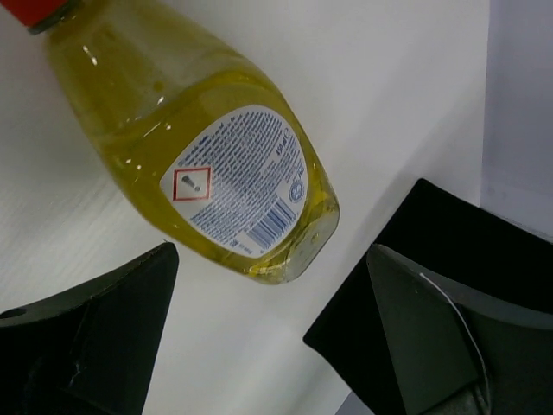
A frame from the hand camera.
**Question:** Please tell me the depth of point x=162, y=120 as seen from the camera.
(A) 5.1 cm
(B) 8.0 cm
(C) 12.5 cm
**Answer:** C

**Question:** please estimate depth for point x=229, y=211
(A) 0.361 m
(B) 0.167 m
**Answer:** B

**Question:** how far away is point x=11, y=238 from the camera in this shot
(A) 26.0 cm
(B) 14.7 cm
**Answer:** B

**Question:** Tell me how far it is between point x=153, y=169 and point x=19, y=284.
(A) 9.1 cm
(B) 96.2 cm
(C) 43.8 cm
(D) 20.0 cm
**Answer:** A

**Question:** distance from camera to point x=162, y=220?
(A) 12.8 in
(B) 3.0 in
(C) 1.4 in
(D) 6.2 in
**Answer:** D

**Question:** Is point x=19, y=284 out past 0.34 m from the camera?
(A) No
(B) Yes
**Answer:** A

